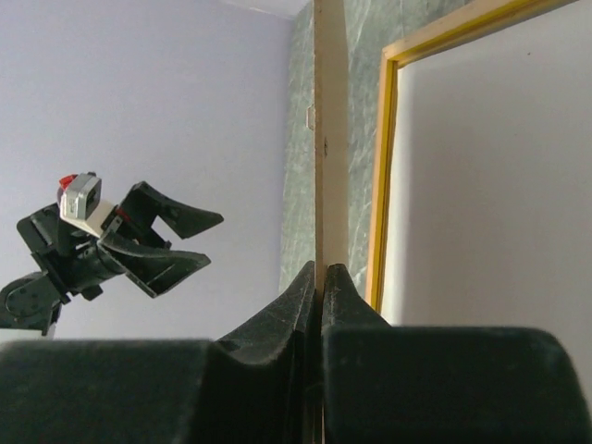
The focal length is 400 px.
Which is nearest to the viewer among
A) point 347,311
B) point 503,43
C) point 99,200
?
point 347,311

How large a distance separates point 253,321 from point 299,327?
1.1 centimetres

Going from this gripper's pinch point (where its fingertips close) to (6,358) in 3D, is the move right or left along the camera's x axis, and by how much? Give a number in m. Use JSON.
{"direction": "left", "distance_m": 0.035}

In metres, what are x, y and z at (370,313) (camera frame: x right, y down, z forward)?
(0.018, 0.021, 0.092)

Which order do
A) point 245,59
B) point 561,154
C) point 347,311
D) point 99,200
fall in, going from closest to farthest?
point 347,311
point 561,154
point 99,200
point 245,59

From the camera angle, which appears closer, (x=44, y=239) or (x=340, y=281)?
(x=340, y=281)

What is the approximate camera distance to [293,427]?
67mm

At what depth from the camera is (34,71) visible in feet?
2.476

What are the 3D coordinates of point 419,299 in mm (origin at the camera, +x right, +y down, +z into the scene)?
(124, 78, 392)

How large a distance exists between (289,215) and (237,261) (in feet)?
0.535

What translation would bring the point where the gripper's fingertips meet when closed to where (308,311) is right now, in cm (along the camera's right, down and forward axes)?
(-0.9, 0.3, -5.2)

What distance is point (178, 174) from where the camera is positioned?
0.846 m

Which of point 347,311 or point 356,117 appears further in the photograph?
point 356,117

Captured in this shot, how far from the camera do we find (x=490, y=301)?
0.978ft

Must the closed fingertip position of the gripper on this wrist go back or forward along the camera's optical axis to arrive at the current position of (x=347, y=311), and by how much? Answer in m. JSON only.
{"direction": "back", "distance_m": 0.056}

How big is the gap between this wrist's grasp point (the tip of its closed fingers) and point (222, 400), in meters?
0.112

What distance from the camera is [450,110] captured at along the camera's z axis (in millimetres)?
346

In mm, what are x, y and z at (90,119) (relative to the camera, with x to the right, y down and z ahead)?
(-380, -190, 789)

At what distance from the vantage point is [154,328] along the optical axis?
2.871ft

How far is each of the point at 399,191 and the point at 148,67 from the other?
23.77 inches

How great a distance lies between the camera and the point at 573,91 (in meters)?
0.232

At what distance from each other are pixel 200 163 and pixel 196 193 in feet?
0.208

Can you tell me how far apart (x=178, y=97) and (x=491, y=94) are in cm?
66.9

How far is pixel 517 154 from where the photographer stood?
273 millimetres

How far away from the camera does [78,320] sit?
831 millimetres

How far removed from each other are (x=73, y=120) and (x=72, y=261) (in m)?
0.351

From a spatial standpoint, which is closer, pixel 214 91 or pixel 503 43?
pixel 503 43
